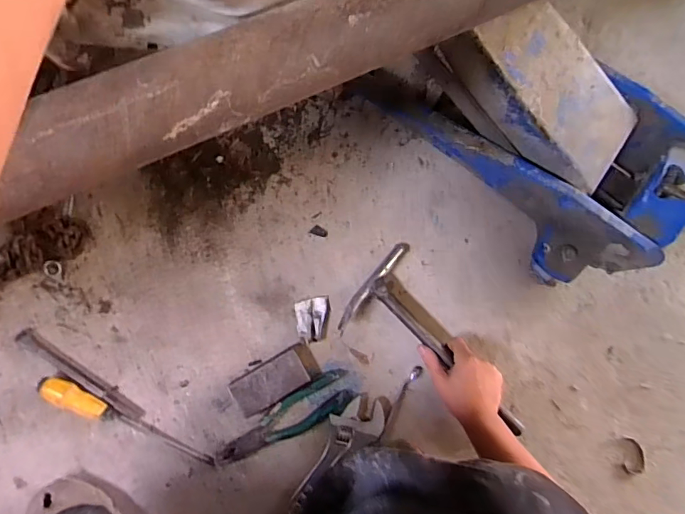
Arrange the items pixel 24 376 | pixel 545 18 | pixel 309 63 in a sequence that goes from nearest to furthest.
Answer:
pixel 309 63
pixel 545 18
pixel 24 376

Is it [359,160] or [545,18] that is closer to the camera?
[545,18]

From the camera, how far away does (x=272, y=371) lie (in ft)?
2.16

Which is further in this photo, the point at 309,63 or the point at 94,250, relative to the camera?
the point at 94,250

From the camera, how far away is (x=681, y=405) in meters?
0.72

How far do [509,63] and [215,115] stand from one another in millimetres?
385

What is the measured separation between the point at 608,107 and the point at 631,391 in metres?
0.43

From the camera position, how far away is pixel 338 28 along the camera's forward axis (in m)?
0.32

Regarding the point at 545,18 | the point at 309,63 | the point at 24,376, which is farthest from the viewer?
the point at 24,376

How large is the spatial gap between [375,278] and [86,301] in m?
0.42

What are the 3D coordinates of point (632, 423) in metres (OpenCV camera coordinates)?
(0.443, 0.255, 0.717)

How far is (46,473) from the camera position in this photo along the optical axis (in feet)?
2.09

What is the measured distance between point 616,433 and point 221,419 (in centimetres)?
59.6

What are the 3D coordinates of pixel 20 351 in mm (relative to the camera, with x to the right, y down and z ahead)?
(-453, 133, 644)

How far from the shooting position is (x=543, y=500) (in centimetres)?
31.8

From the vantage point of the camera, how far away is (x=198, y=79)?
29.7cm

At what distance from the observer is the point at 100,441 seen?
0.65 metres

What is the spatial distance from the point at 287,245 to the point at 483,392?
347mm

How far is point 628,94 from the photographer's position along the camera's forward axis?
0.62 m

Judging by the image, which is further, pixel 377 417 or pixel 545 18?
pixel 377 417

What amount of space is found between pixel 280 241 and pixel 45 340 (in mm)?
359

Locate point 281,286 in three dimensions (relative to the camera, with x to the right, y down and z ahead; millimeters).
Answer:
(-92, 44, 694)

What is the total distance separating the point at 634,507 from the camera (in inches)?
28.03
